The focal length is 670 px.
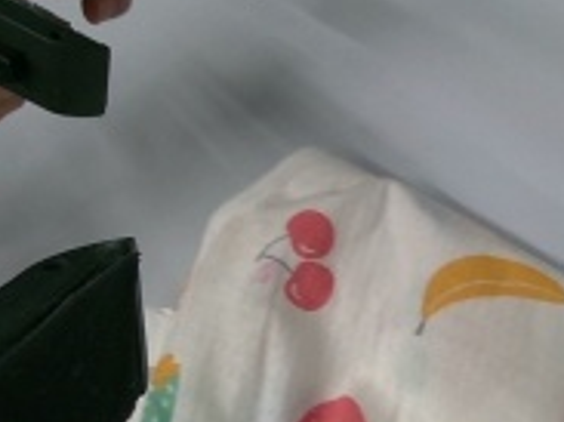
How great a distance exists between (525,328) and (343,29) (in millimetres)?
189

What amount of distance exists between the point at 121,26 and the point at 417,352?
319 millimetres

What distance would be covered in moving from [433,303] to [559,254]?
45 mm

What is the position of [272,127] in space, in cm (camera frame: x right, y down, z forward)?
(-0.3, -3.7, 30.2)

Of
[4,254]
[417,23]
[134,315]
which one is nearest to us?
[134,315]

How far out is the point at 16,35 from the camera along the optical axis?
0.178 m

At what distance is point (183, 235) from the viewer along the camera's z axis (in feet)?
0.965

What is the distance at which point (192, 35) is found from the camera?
380 millimetres

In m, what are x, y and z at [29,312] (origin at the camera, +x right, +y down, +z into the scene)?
(-0.026, 0.011, 0.076)

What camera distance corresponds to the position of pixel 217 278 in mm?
216

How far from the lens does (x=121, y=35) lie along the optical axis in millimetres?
428

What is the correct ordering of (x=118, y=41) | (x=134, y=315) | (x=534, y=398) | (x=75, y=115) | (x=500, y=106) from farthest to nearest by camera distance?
1. (x=118, y=41)
2. (x=500, y=106)
3. (x=75, y=115)
4. (x=534, y=398)
5. (x=134, y=315)

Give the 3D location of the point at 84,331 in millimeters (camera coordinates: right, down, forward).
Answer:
(-22, 14, 81)

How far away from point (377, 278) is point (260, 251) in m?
0.037

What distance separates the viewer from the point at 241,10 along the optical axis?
368 millimetres

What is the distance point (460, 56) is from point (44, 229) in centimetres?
22.0

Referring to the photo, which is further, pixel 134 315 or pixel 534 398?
pixel 534 398

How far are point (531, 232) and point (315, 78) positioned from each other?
0.135m

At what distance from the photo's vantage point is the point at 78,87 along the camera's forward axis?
7.08 inches

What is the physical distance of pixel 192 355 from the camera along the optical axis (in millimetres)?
209

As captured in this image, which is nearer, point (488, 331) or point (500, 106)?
point (488, 331)

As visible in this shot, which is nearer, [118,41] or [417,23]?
[417,23]

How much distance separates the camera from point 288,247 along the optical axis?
210 mm
